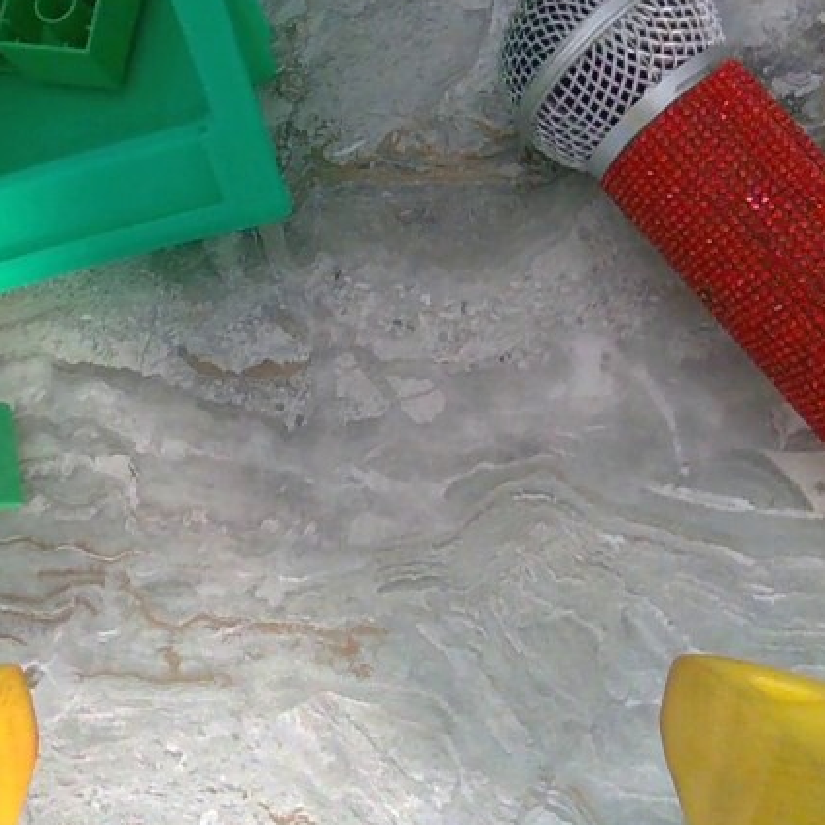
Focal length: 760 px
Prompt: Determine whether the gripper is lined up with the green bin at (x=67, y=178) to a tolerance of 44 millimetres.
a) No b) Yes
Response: a

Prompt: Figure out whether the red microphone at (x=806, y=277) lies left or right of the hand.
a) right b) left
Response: a

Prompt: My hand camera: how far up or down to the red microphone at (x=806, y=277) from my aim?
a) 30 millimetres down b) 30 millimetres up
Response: b

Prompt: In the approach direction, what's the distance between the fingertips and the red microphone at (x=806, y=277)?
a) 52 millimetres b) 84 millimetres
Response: b

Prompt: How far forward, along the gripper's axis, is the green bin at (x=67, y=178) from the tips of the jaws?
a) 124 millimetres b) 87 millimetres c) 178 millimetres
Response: a

